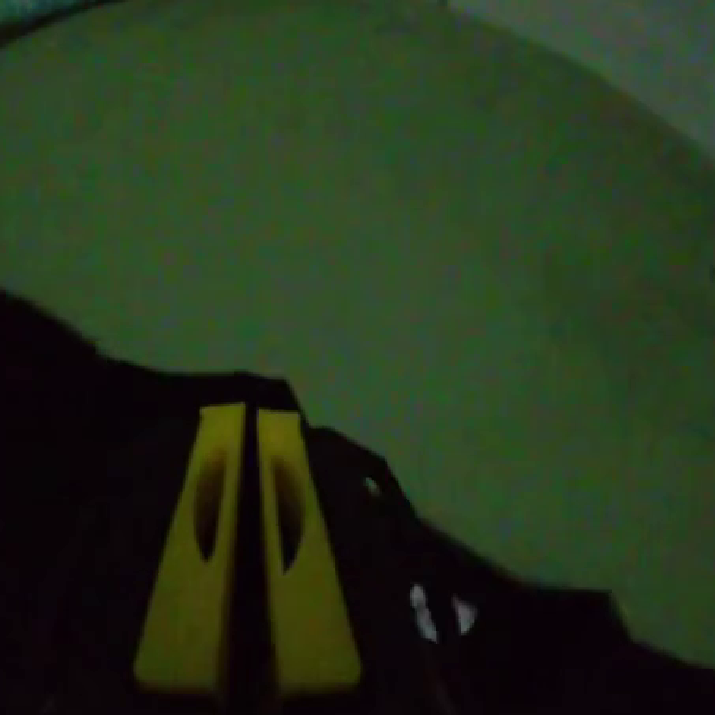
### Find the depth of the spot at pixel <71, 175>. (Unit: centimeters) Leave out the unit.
32.2

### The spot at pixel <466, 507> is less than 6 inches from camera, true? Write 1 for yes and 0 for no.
0

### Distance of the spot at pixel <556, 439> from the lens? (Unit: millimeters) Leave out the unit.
285

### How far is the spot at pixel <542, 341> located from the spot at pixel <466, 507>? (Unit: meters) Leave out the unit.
0.151

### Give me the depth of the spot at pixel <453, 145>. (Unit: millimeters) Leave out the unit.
465

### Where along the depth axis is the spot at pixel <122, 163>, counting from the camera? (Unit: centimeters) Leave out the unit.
34.1

